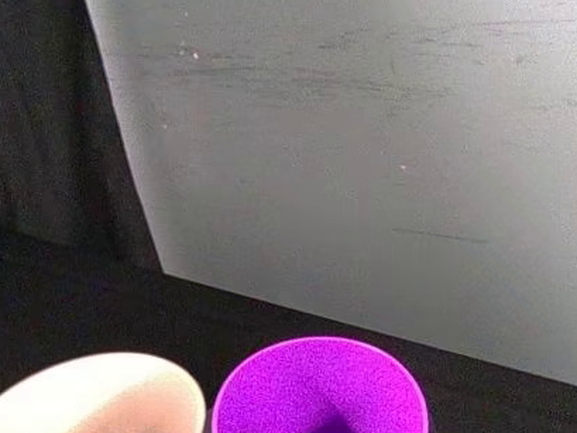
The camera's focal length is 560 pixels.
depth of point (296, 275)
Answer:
90.1 cm
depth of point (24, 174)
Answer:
88.8 cm
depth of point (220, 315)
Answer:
51.7 cm
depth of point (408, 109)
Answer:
69.7 cm
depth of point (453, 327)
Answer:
79.0 cm
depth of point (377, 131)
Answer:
73.0 cm
